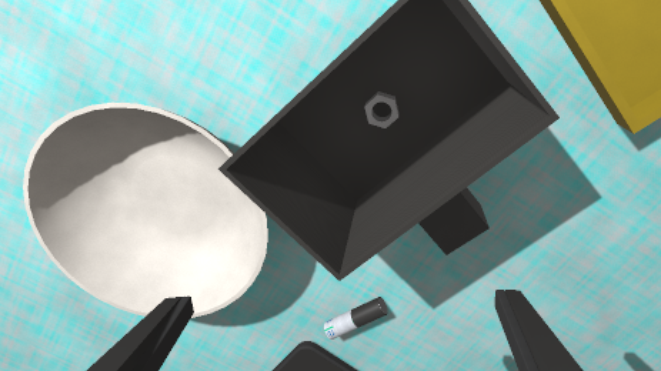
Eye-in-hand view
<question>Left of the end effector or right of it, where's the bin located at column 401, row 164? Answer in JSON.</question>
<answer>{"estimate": "right"}</answer>
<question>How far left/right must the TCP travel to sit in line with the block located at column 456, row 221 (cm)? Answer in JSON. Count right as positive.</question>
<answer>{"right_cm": 5.5}</answer>
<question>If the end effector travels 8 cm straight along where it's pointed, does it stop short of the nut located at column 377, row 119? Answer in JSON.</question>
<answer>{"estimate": true}</answer>
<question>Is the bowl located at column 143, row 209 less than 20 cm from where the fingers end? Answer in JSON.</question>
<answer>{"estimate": false}</answer>
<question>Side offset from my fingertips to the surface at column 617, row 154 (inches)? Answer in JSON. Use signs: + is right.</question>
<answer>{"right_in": 6.5}</answer>
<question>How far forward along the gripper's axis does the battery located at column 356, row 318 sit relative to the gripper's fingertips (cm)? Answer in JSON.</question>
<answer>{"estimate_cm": 17.3}</answer>
